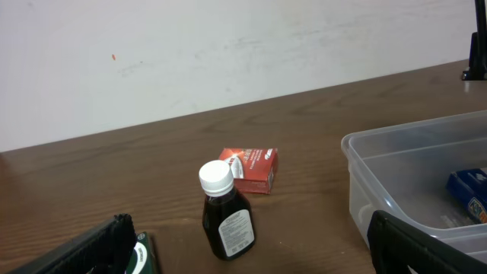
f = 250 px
[request] Is the white cap near 215,172 left or right of the fingertips from this viewpoint?
[reply] Left
[request] When the red box near 253,162 is the comparison point, does the white cap near 215,172 sit closer to the camera or farther from it?
[reply] Closer
[request] Is rightward gripper motion going to take it away from the red box near 253,162?
[reply] No
